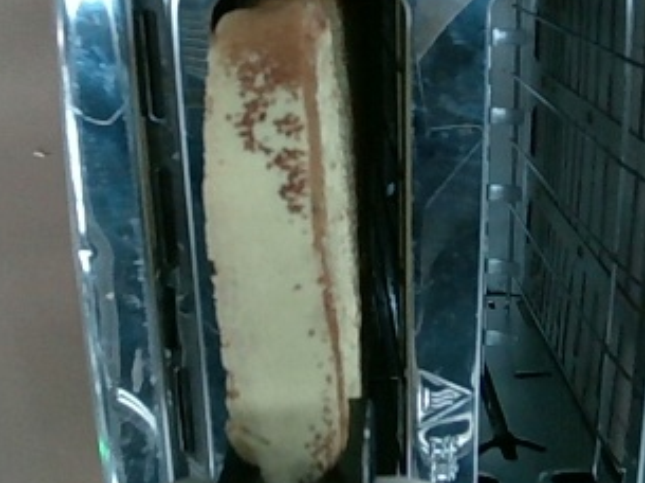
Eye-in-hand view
the toaster @ (451, 142) further from lens than the toast @ (286, 289)
yep

pixel (569, 265) further from lens than pixel (130, 153)
yep

pixel (612, 259) further from lens than pixel (51, 106)
nope

pixel (430, 344) further from lens than pixel (24, 149)
nope

Is pixel (633, 331) more distant from the camera than 20 in?
nope

